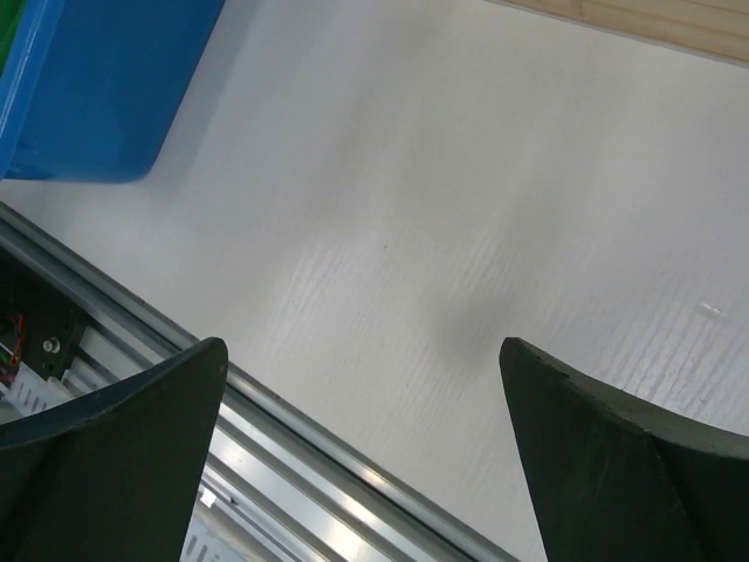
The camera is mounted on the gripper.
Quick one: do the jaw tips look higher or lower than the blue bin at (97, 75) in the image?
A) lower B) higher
A
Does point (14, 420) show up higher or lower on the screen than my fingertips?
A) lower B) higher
A
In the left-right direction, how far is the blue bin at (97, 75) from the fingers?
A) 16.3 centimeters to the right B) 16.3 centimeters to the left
B
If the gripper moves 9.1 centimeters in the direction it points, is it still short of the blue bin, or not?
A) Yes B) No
A
